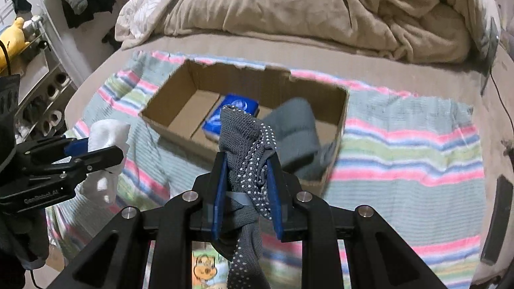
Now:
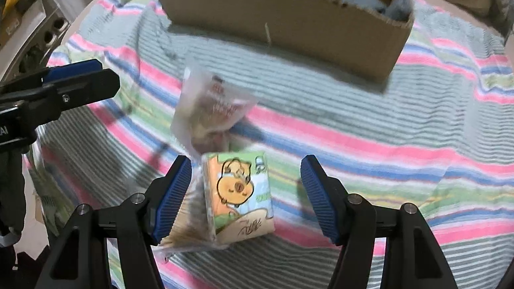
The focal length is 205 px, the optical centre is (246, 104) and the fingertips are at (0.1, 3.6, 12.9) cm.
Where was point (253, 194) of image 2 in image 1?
[217, 274]
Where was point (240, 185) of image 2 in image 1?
[208, 269]
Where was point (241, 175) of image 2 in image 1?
[209, 264]
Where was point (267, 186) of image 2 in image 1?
[226, 269]
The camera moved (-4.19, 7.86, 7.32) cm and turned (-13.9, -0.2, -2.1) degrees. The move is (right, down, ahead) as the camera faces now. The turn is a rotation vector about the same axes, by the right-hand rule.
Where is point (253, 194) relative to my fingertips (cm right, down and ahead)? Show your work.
Match in image 1: (217, 274)
Lens distortion: too large to triangulate
Depth ≈ 12.5 cm
Right of the camera ≈ 0.5 cm
Down from the camera ≈ 5.9 cm
From the fingertips = (right, down, depth) − fingertips = (0.5, 5.9, 12.5) − (0.1, 3.6, 12.9) = (0.4, 2.3, -0.4) cm
Between the fingers? no
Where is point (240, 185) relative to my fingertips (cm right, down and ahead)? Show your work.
Match in image 1: (208, 269)
Lens distortion: too large to triangulate
Depth ≈ 12.7 cm
Right of the camera ≈ -0.4 cm
Down from the camera ≈ 5.3 cm
From the fingertips = (right, down, depth) − fingertips = (-0.4, 5.3, 12.7) − (0.1, 3.6, 12.9) = (-0.5, 1.7, -0.2) cm
Between the fingers? maybe
